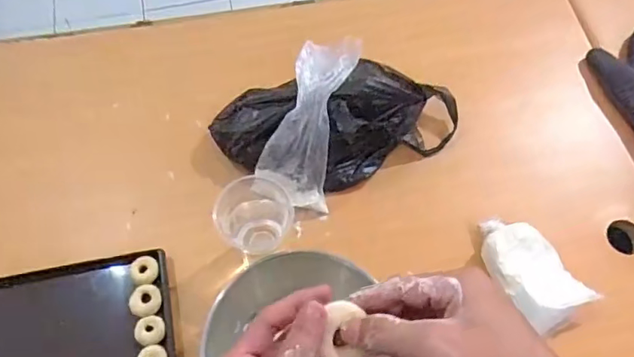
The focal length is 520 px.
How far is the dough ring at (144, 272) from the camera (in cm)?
68.0
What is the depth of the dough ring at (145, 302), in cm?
66.3
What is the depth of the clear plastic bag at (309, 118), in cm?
68.3
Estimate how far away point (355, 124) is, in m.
0.650
